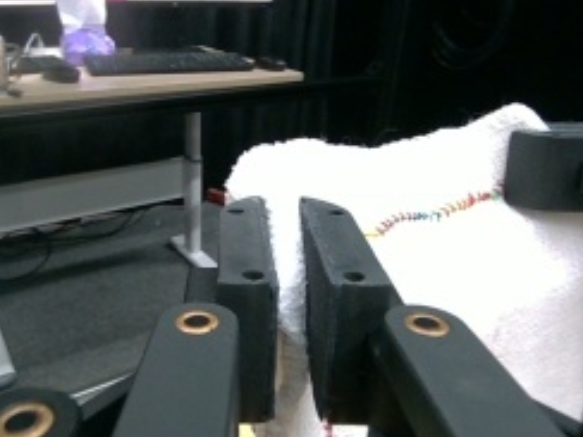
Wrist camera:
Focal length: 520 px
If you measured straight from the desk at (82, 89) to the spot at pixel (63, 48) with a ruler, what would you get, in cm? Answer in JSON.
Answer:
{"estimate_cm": 31.5}
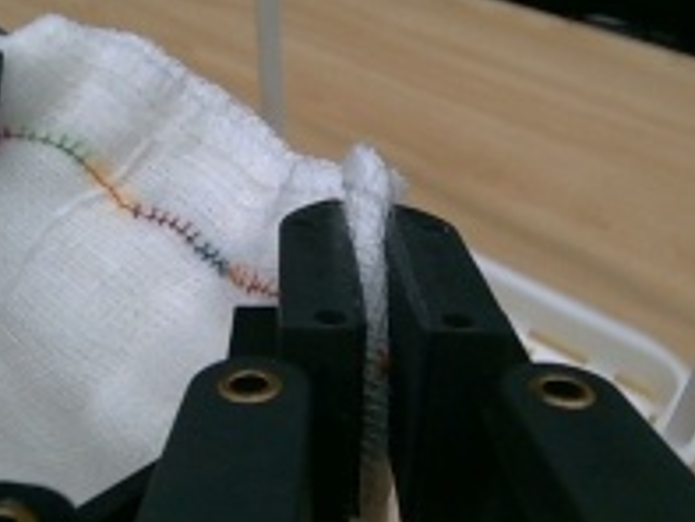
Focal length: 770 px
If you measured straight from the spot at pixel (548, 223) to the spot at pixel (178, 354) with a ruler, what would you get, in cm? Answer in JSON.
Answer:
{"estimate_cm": 25.0}
